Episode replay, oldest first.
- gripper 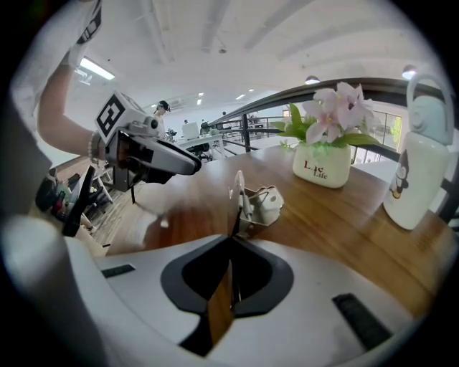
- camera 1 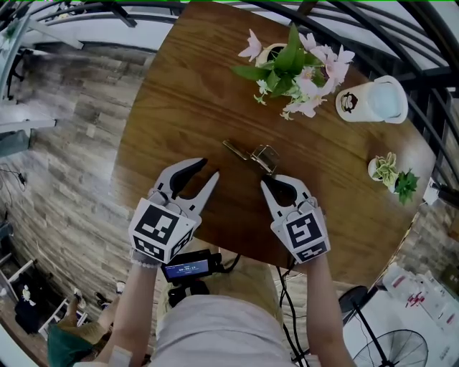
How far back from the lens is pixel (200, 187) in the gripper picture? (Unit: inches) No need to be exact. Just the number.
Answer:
10
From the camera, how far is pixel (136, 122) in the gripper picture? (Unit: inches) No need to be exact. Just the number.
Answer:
5
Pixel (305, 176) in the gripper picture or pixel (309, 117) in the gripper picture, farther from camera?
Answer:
pixel (305, 176) in the gripper picture
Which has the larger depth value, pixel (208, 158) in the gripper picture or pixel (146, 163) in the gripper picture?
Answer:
pixel (208, 158) in the gripper picture
